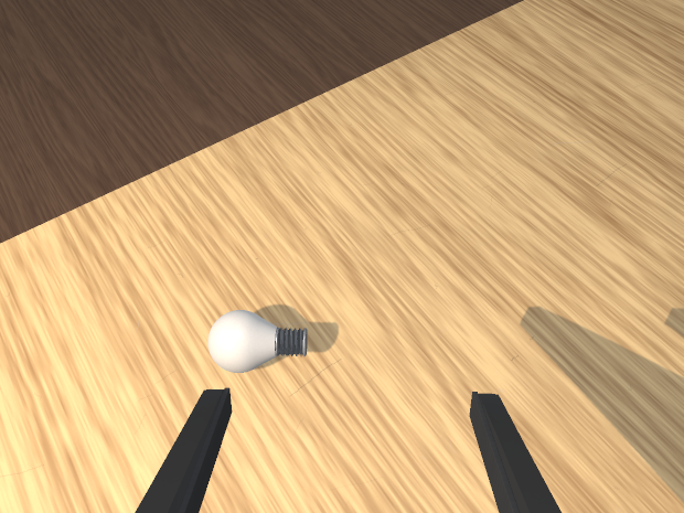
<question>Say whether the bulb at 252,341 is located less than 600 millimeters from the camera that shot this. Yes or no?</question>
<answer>yes</answer>
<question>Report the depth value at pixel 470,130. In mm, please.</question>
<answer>The z-distance from the camera to pixel 470,130 is 418 millimeters.</answer>
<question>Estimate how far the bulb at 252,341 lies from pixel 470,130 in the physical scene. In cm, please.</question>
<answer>The direct distance between pixel 470,130 and the bulb at 252,341 works out to 25.5 centimeters.</answer>
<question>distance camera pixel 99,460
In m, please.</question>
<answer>Seen from the camera, pixel 99,460 lies at a depth of 0.275 meters.</answer>
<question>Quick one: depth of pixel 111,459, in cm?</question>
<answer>The range from the camera to pixel 111,459 is 27.5 centimeters.</answer>
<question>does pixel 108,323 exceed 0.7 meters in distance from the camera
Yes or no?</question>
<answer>no</answer>
